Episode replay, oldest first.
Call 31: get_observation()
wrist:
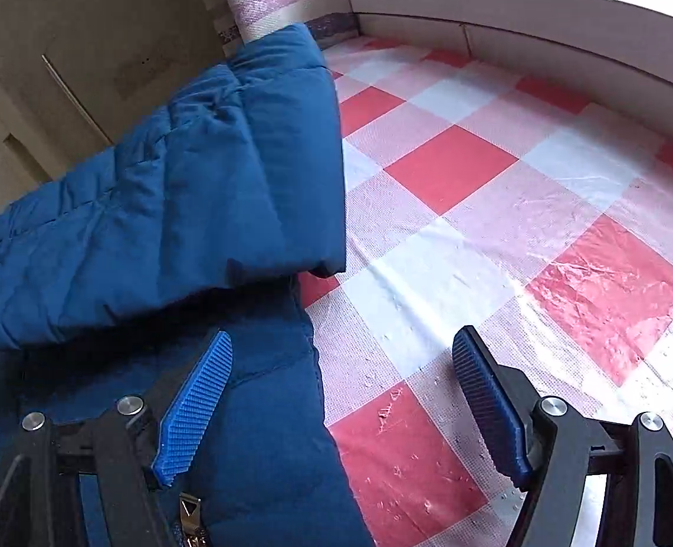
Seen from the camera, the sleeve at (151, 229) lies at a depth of 14.4 cm.
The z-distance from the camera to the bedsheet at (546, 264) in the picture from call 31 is 13.0 cm.
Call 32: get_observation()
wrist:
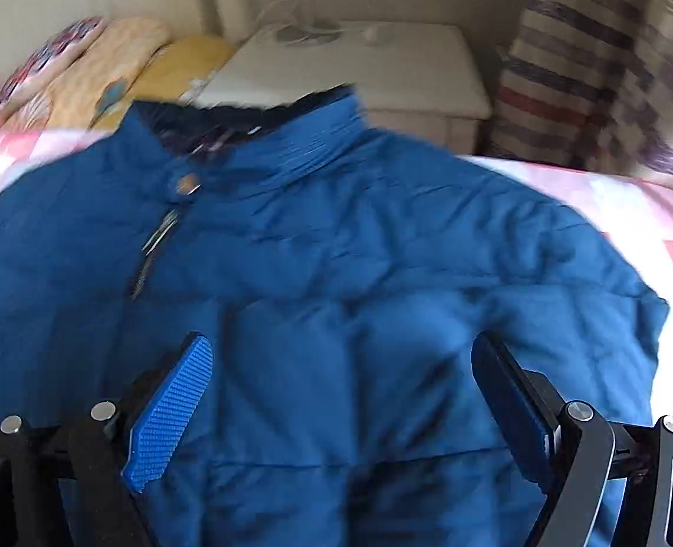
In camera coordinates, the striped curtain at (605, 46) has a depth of 39.2 cm.
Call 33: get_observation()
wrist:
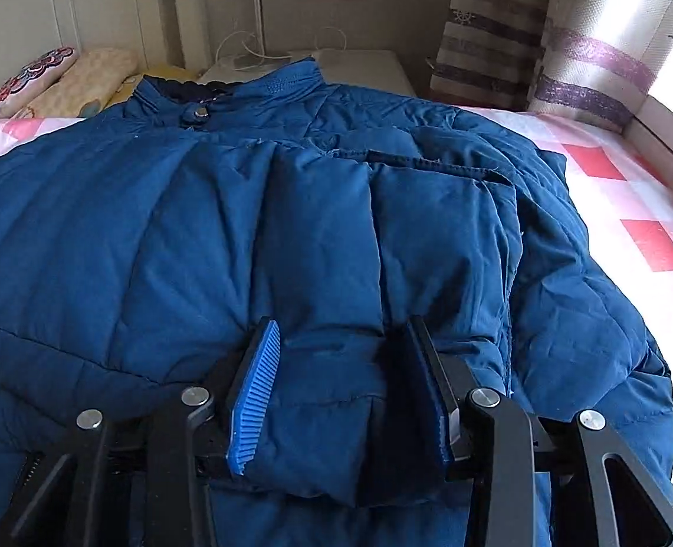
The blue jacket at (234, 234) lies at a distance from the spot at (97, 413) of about 8.2 cm.
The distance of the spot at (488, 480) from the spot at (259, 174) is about 13.5 cm.
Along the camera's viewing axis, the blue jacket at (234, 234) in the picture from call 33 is 13.1 cm out.
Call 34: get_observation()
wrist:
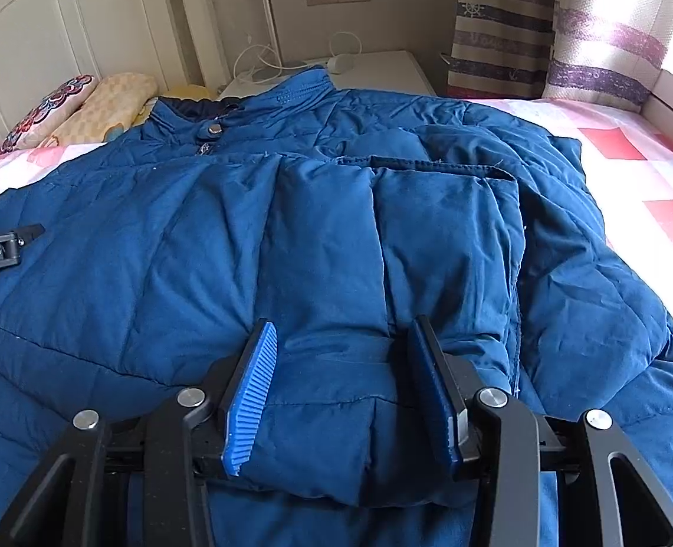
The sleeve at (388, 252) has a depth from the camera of 12.6 cm.
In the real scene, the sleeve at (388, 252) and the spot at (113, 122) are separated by 90.4 cm, point to point.
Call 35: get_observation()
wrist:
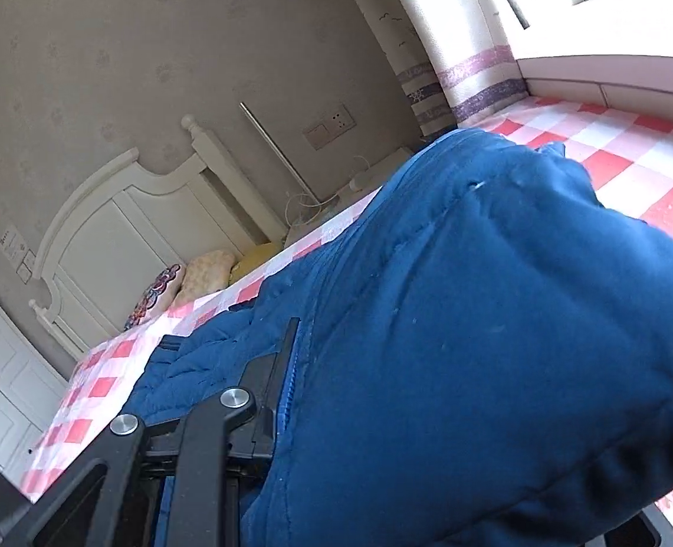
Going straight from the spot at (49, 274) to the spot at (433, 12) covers 197.1 cm.
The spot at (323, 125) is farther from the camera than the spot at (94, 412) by 69.3 cm.
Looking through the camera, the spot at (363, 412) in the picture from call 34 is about 9.5 cm away.
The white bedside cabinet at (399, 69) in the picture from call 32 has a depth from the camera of 57.9 cm.
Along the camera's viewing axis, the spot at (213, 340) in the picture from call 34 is 11.7 cm out.
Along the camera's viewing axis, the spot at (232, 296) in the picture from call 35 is 60.8 cm out.
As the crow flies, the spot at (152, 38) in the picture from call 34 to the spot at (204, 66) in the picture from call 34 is 19.7 cm.
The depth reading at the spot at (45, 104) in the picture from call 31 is 74.8 cm.
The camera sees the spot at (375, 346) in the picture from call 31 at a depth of 14.3 cm.
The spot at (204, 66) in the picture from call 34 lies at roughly 86.4 cm from the camera.
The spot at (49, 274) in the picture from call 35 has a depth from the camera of 145.3 cm.
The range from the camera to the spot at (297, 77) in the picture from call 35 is 110.2 cm.
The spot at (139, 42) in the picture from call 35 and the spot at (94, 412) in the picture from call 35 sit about 125.4 cm from each other.
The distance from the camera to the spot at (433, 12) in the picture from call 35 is 41.1 cm.
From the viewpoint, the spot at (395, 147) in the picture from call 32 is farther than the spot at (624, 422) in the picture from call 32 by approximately 11.0 cm.
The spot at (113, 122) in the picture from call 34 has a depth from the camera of 72.5 cm.
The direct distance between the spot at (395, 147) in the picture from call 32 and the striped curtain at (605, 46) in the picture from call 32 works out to 54.3 cm.
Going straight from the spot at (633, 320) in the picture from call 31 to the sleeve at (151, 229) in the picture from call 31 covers 19.8 cm.
